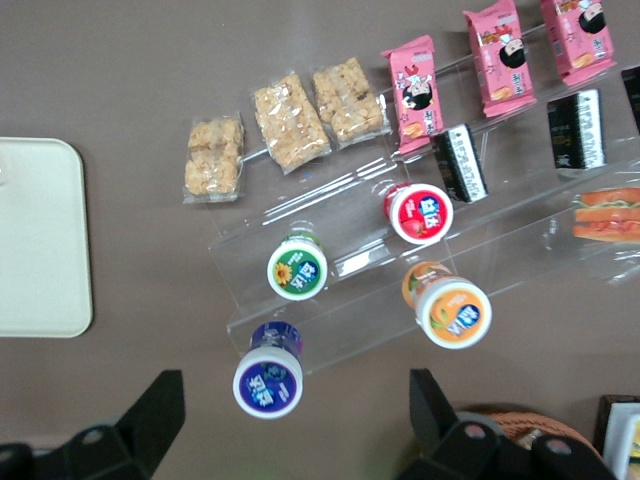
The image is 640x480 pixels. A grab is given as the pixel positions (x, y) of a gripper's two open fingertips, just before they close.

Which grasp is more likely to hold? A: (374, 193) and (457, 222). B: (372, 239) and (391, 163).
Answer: A

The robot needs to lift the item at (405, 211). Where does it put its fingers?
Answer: [[401, 248], [426, 174]]

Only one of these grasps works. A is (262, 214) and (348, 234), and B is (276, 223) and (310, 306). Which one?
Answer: B

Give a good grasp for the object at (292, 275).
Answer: [[262, 256], [335, 273]]

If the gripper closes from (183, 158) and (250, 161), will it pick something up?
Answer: Yes

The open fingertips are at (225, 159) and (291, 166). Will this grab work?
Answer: No

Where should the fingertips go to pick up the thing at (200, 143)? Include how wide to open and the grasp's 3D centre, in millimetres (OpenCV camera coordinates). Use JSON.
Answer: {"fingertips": [[182, 159], [251, 158]], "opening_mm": 86, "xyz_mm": [-133, -101, 477]}

